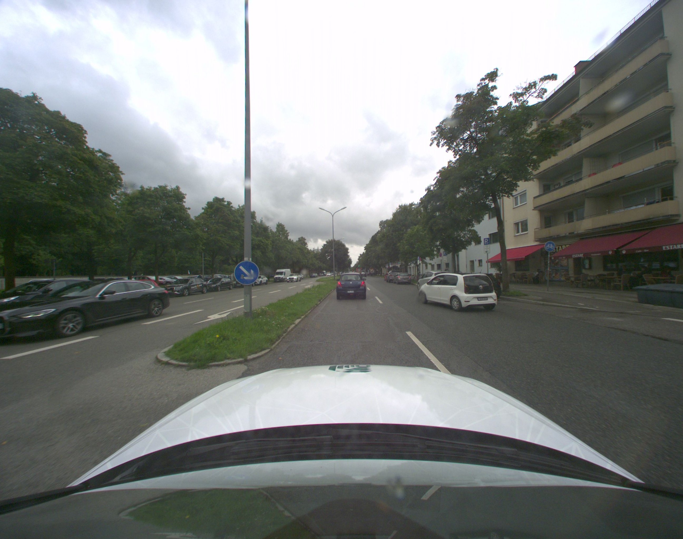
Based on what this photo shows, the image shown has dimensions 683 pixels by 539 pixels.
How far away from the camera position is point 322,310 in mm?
10217

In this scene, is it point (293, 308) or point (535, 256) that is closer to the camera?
point (293, 308)

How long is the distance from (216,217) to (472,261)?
3402cm

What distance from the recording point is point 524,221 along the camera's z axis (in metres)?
24.3

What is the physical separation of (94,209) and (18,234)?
3.43 metres

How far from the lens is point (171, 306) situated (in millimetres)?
10450

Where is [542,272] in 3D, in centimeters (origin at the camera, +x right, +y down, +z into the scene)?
(1581, 38, 2060)

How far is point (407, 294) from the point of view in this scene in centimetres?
1726

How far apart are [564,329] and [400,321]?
13.7 feet

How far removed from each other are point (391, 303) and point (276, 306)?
5796 millimetres

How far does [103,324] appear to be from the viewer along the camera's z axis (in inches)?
298

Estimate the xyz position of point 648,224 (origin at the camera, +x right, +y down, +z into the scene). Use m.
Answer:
(16.58, -2.39, 14.02)

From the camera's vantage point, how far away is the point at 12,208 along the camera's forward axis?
12.6 meters

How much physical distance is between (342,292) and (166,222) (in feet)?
54.0

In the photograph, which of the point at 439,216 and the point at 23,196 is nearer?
the point at 23,196

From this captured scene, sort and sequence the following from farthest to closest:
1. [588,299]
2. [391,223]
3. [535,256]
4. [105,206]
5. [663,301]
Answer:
[391,223]
[535,256]
[105,206]
[588,299]
[663,301]

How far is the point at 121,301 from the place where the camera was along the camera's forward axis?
323 inches

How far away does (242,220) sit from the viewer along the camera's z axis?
37.0 meters

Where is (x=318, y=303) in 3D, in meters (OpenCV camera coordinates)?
(-1.30, 1.60, 11.83)

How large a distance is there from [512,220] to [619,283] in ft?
43.3

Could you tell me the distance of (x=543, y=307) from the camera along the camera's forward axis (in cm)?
1047

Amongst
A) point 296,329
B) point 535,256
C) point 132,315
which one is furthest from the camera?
point 535,256
